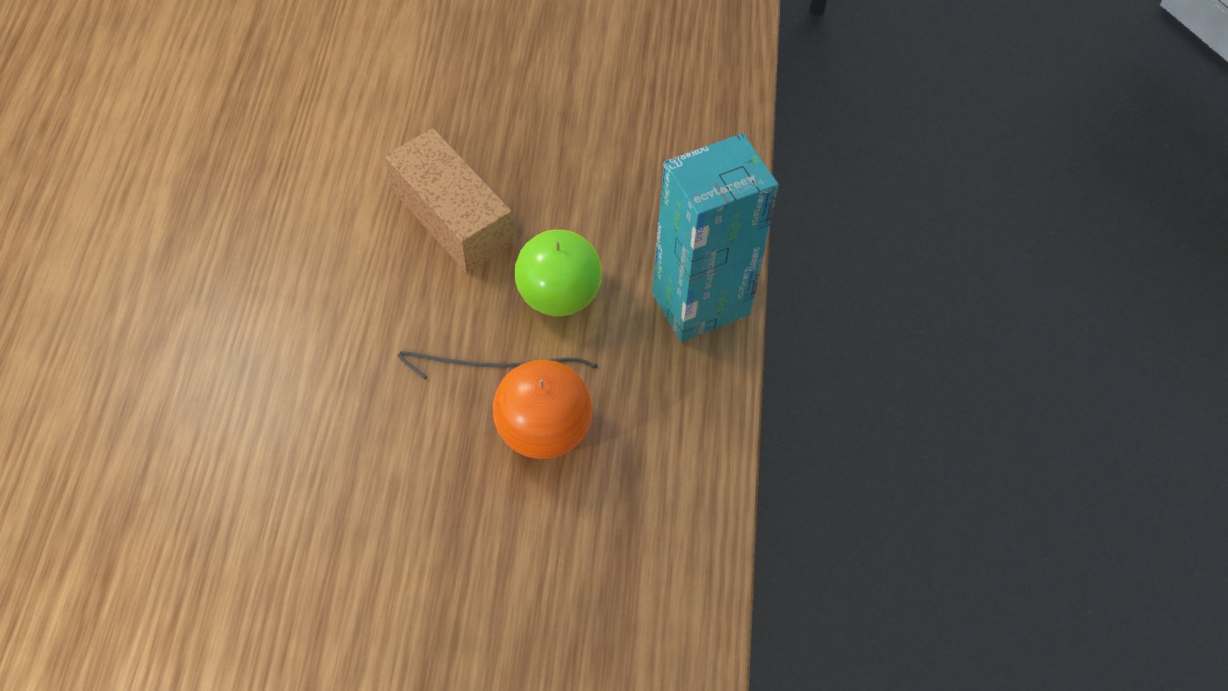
Input: Distance of the box at 712,235 relative to the spot at pixel 826,656? I need it in centimeters.
Output: Roughly 86.7 cm.
Input: What's the camera's distance to the spot at pixel 574,255? I need it in centimeters.
Output: It's about 112.5 cm away.
Input: How far away does the spot at pixel 128,179 sit from the point where this was shot? I need it in centimeters.
Output: Looks like 124.6 cm.
